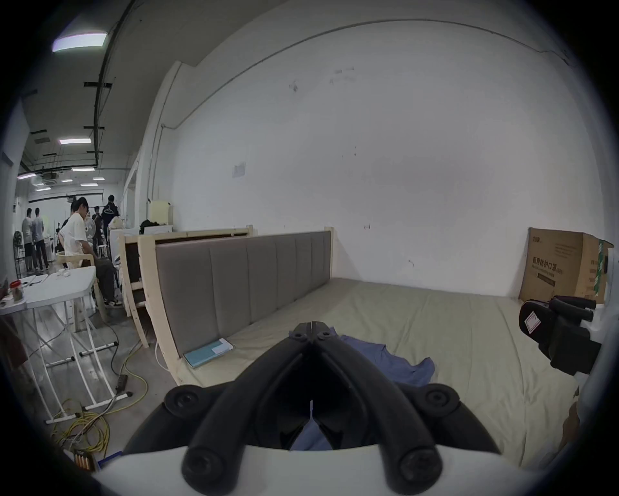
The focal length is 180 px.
Could you estimate how far the spot at pixel (340, 267) is from the camera? Roughly is fine.
Answer:
approximately 1376mm
the depth at the spot at pixel (427, 246)? Roughly is fine.
Answer:
approximately 1051mm
Depth reading at the spot at pixel (242, 308)? Roughly is fine.
Answer:
approximately 640mm
I need to know if the spot at pixel (194, 153) is closer than 1500mm to the camera.
Answer:
no
